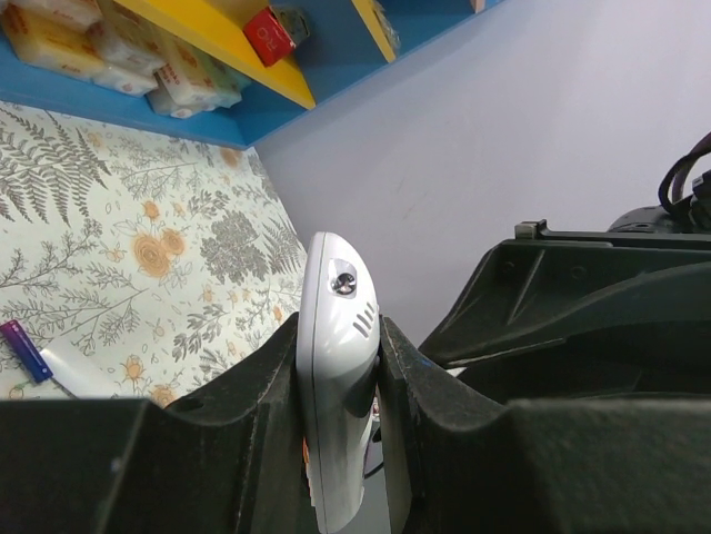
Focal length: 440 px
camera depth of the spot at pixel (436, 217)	765 mm
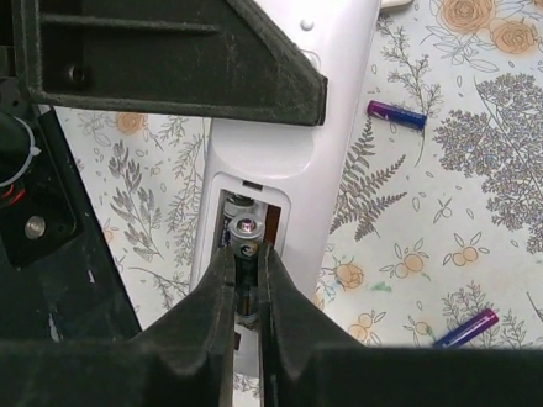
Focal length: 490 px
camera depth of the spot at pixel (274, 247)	148 mm
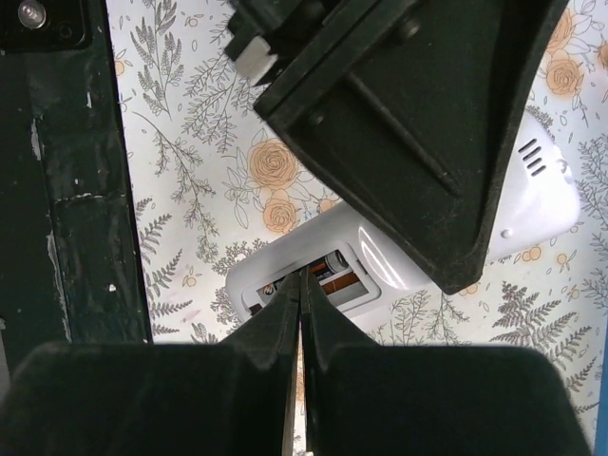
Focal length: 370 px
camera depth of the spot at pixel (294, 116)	89 mm
